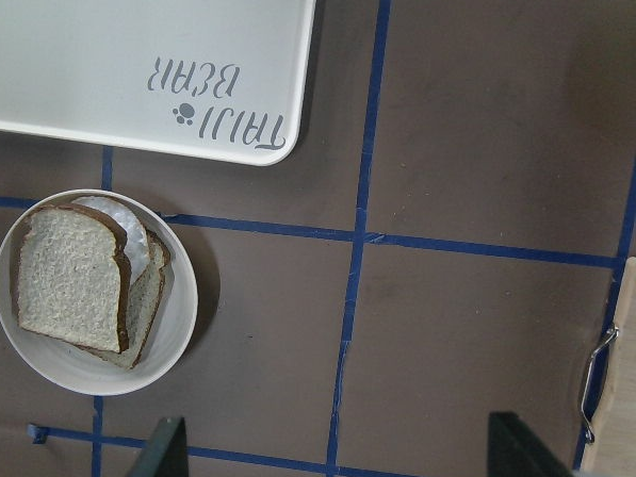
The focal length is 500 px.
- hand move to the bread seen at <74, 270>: 8 in to the left, 0 in up and 11 in forward.
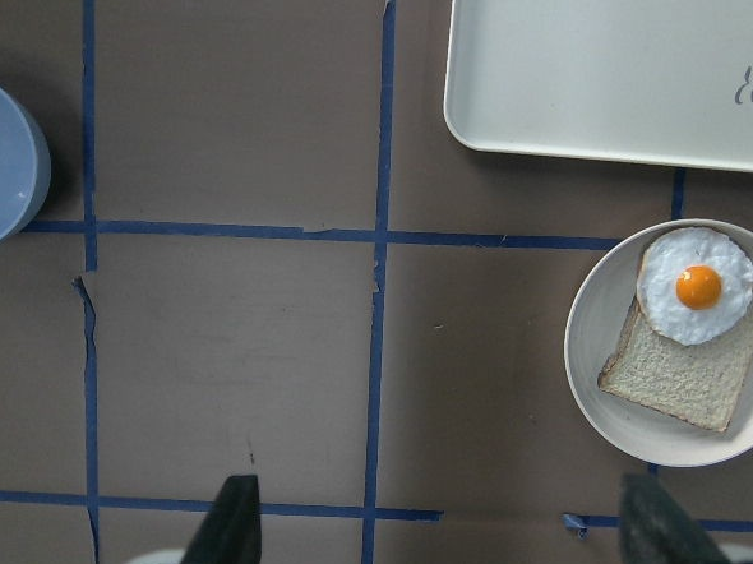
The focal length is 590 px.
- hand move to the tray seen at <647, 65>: 8 in to the right, 7 in up and 13 in forward.
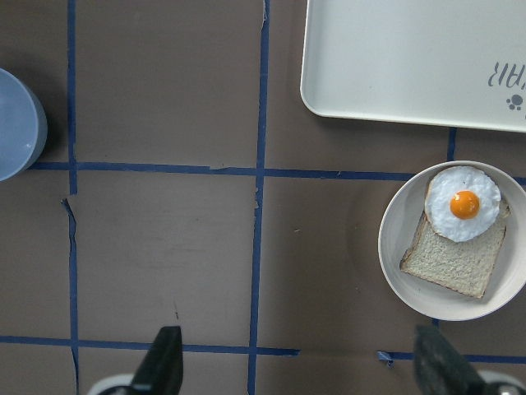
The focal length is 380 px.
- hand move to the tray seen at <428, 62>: 7 in to the right, 7 in up and 13 in forward.
